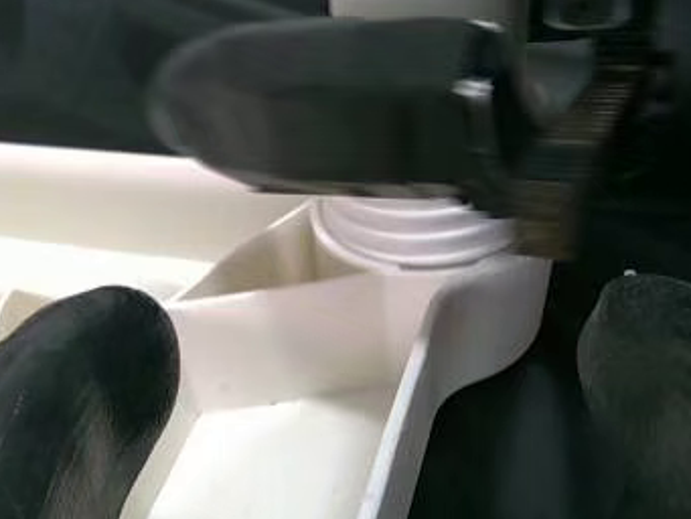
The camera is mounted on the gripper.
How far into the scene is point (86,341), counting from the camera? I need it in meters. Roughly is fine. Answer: 0.08 meters
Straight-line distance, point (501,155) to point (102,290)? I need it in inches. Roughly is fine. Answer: 2 inches
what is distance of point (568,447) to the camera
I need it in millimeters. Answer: 183 millimeters
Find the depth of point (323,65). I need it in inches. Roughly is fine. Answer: 5 inches
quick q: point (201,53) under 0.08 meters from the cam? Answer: no
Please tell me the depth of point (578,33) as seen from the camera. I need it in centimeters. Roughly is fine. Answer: 13 centimeters
